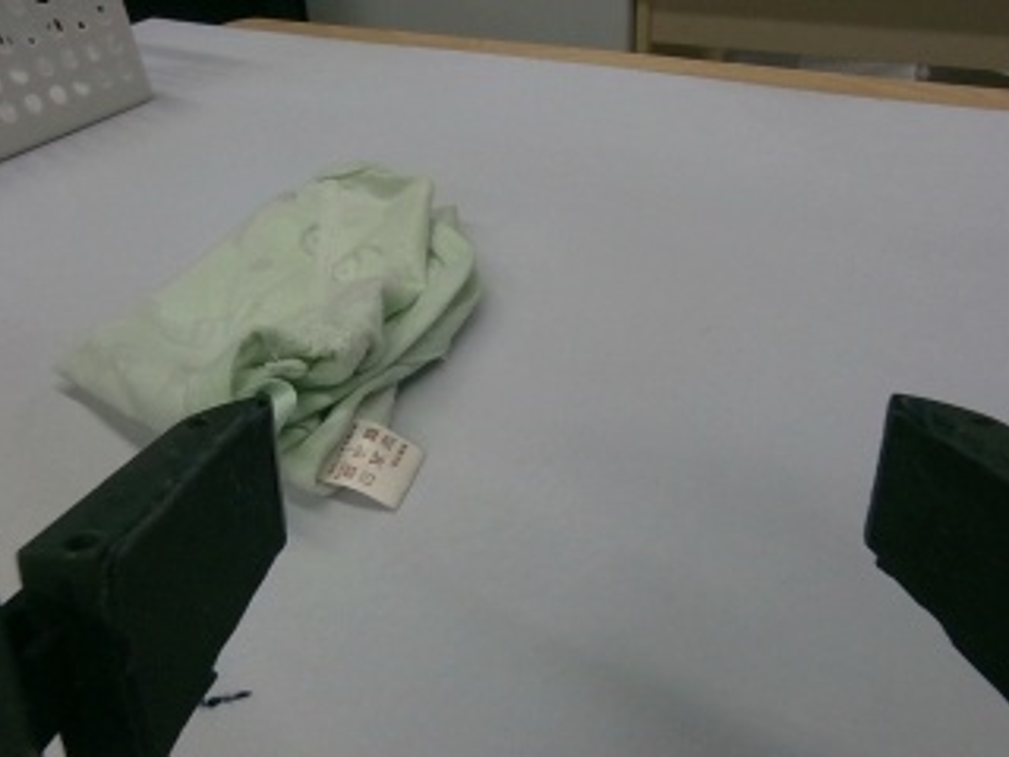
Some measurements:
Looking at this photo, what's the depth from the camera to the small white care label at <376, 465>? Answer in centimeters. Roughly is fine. I'd estimate 18 cm.
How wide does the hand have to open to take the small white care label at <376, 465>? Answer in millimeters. 20 mm
